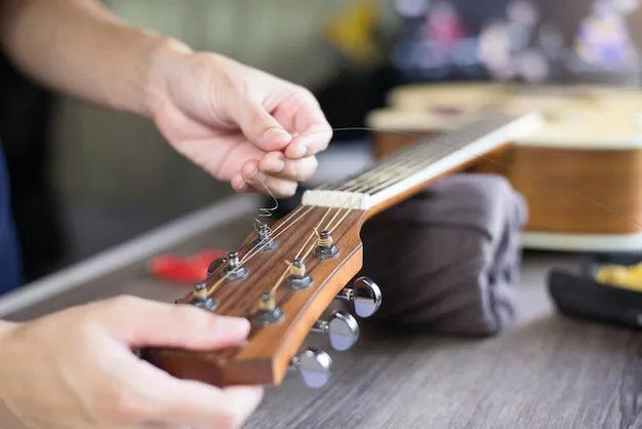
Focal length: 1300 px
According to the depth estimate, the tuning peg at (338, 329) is 87.5 cm from the camera.
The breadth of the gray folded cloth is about 14.7 cm.
